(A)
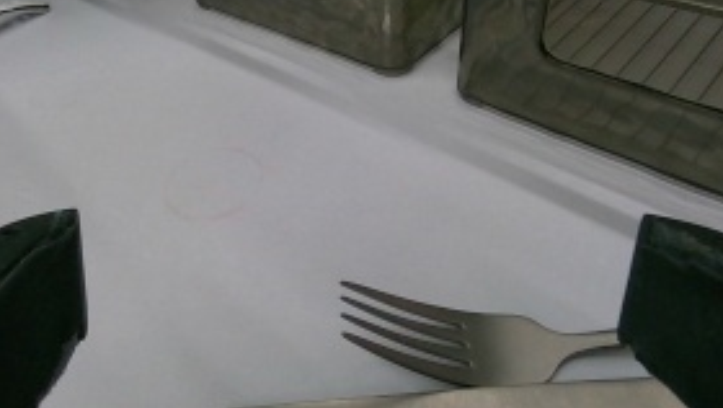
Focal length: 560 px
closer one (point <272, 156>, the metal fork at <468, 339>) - The metal fork at <468, 339>.
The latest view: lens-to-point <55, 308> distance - 7.1 cm.
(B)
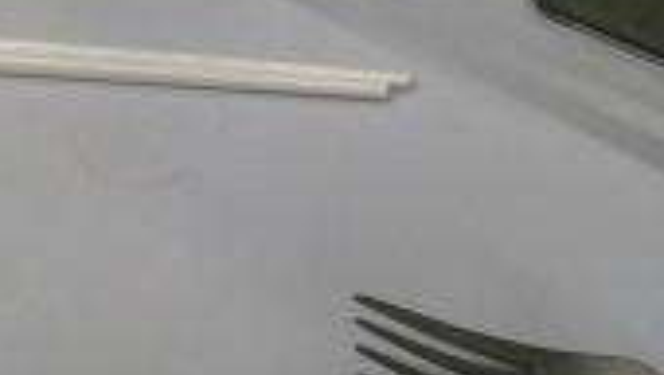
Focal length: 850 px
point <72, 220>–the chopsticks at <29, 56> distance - 6.5 cm.
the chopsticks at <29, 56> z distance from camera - 23.5 cm.
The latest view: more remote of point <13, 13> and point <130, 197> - Point <13, 13>.
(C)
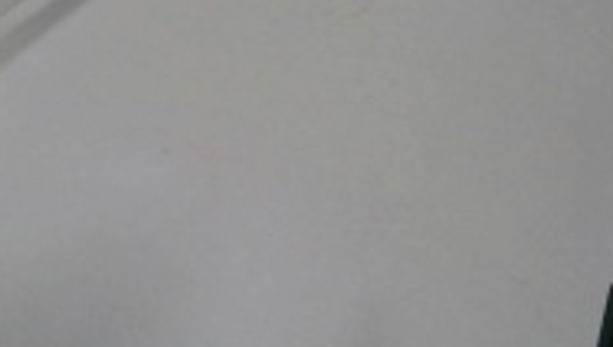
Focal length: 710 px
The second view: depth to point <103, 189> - 20.3 cm.
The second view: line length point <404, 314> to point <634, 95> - 8.3 cm.
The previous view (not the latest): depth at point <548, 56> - 22.6 cm.
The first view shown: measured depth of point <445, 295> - 17.7 cm.
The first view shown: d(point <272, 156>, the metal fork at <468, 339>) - 10.6 cm.
